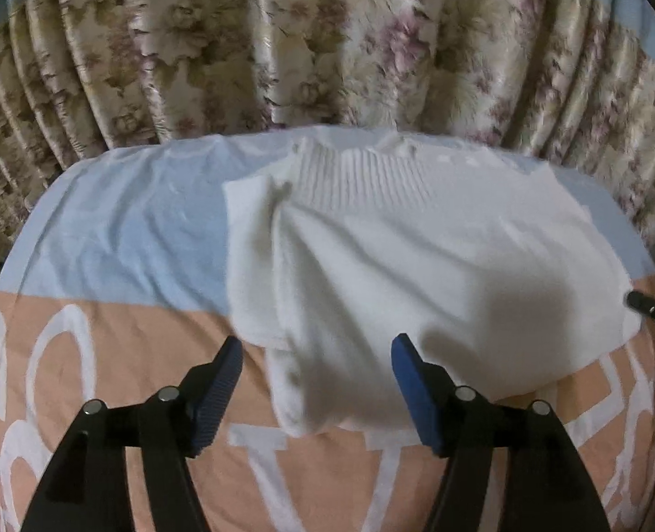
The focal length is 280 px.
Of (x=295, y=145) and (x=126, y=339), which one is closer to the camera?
(x=126, y=339)

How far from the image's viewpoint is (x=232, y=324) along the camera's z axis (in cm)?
17.6

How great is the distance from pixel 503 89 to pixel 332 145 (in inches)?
15.02

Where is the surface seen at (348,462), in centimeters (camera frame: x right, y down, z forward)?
(1.3, 11.2, 13.1)

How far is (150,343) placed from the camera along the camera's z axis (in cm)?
16.2

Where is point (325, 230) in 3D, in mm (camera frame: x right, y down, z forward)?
(-1, -26, 204)

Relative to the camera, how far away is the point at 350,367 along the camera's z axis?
0.486ft

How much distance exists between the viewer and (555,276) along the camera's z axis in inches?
7.85

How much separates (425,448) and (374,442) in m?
0.031

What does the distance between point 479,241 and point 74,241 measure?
0.394m

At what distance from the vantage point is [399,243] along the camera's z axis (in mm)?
203

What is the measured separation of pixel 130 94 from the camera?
1.295 feet

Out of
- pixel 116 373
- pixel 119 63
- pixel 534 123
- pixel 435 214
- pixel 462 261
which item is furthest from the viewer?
pixel 534 123

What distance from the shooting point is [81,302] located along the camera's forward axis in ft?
0.556

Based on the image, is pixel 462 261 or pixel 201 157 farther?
pixel 201 157

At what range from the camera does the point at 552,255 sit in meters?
0.213

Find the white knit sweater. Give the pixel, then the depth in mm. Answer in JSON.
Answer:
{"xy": [406, 261], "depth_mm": 194}
